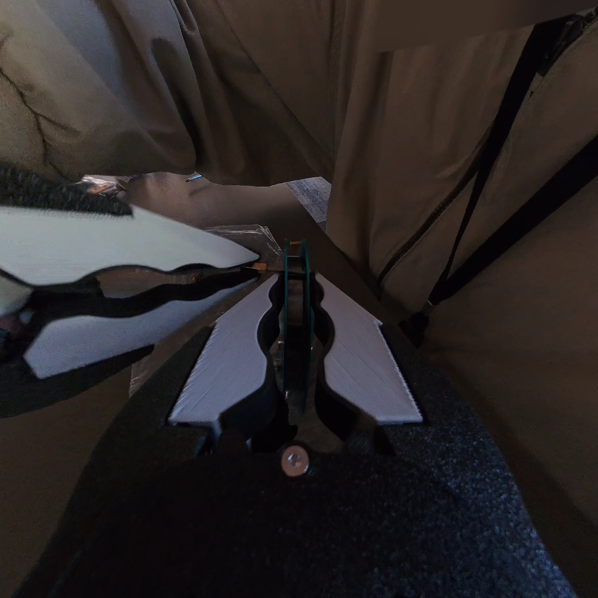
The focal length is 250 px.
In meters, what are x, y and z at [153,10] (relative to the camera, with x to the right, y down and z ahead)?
(-0.100, -0.198, 0.172)

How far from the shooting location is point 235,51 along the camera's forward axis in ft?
0.803

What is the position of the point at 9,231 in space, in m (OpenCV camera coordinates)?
(-0.088, -0.020, 0.076)

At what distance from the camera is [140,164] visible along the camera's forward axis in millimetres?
216

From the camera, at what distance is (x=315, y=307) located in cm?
12.7

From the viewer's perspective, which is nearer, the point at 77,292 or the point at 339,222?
the point at 77,292

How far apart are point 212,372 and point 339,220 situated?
316 mm

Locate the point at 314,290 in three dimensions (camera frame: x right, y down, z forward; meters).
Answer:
(0.008, -0.004, 0.126)

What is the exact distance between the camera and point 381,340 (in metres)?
0.087

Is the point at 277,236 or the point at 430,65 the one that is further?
the point at 277,236

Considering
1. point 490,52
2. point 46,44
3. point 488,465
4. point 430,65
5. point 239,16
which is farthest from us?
point 239,16

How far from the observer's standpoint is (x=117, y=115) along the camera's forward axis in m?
0.188

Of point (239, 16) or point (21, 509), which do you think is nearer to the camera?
point (21, 509)

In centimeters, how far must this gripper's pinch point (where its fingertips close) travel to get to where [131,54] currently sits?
20.2

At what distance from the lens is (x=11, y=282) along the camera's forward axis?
90mm

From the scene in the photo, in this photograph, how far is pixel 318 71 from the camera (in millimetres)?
263

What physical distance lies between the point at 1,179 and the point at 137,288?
16.1 cm

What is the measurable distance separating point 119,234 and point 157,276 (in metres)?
0.165

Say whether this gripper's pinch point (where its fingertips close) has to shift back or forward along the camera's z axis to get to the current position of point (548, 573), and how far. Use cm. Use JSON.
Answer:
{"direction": "back", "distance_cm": 11.1}

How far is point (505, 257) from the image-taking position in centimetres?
19.9

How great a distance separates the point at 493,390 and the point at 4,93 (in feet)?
1.336

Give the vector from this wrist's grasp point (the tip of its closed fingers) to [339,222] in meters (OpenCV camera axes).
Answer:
(0.057, -0.092, 0.199)

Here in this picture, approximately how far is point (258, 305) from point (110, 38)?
8.27 inches

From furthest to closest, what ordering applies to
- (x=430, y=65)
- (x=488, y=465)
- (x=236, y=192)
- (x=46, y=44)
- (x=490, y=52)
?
(x=236, y=192) > (x=430, y=65) > (x=490, y=52) > (x=46, y=44) > (x=488, y=465)

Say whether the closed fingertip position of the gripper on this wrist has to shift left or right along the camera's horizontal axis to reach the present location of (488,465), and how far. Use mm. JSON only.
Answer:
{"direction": "right", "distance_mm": 41}

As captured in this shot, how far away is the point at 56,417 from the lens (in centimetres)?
18.4

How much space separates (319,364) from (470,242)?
0.696 ft
